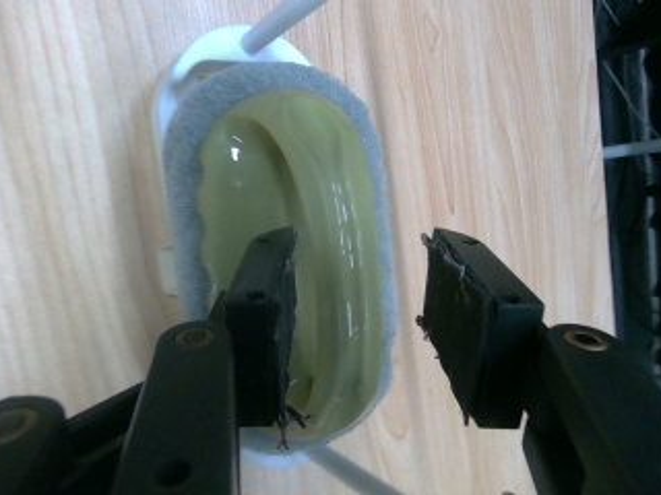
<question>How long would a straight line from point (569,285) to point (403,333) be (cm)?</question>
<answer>17.1 cm.</answer>
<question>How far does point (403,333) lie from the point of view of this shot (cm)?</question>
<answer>24.3 cm.</answer>
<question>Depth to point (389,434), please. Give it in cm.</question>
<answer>24.0 cm.</answer>
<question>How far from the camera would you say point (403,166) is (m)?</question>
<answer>0.239 m.</answer>
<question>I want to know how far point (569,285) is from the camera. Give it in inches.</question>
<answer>13.4 in.</answer>
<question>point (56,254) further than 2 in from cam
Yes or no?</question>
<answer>Yes.</answer>
